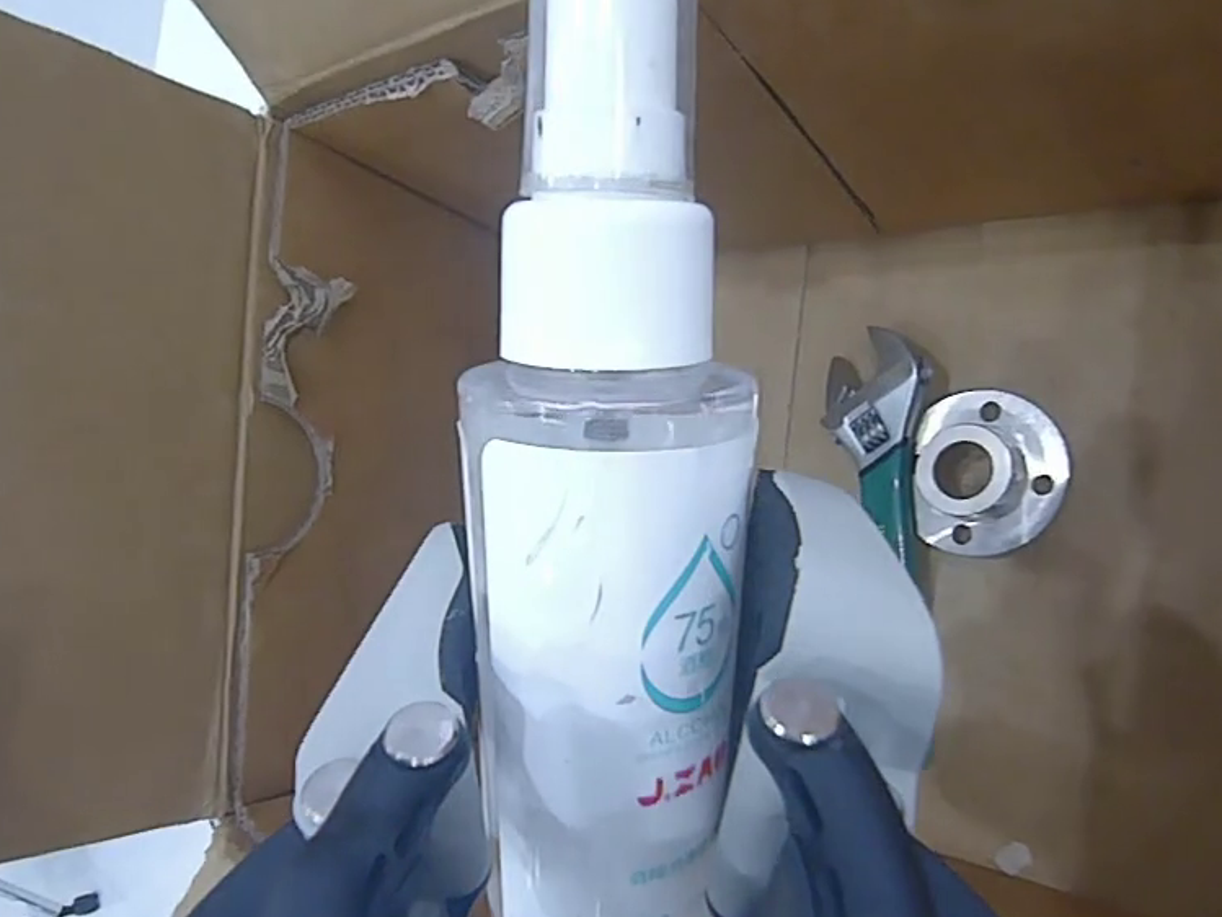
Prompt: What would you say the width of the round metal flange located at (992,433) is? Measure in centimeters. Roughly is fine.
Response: ~5 centimeters

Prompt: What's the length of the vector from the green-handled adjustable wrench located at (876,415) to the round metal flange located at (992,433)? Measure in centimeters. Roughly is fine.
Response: ~4 centimeters

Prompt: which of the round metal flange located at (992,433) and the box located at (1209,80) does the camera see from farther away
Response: the round metal flange

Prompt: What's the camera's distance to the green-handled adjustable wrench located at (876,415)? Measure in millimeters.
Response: ~273 millimeters

